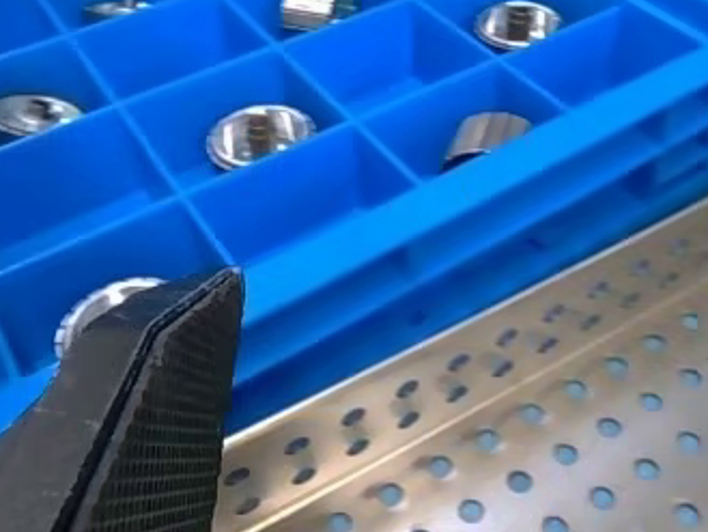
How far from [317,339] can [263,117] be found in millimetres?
99

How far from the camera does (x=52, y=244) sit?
26.4cm

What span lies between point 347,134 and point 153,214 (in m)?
0.06

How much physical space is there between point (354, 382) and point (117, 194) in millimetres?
123

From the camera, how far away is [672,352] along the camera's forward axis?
225 mm

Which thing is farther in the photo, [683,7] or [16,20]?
[16,20]

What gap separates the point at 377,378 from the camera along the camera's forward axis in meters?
0.19

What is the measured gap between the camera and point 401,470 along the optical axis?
0.21m

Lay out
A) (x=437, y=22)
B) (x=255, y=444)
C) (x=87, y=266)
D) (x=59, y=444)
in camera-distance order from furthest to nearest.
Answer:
(x=437, y=22), (x=87, y=266), (x=255, y=444), (x=59, y=444)

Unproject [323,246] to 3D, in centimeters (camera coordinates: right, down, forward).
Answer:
(-0.7, -0.4, 18.8)

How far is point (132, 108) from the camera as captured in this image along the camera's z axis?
0.26 meters

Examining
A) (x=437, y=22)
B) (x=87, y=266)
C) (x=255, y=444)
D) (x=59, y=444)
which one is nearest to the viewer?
(x=59, y=444)

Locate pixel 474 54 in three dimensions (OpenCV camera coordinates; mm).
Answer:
(40, -71, 278)

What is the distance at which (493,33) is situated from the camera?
294 millimetres

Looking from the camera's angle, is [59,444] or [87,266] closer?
[59,444]

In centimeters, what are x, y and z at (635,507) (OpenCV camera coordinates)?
(6.6, 5.6, 19.7)

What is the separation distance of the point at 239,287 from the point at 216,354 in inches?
0.43

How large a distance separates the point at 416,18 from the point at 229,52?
0.233 ft

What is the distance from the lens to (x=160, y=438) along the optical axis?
0.08 metres

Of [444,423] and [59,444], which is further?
[444,423]

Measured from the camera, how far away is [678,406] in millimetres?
214

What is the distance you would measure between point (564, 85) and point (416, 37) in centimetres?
5.8

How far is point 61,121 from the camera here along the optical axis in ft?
0.91
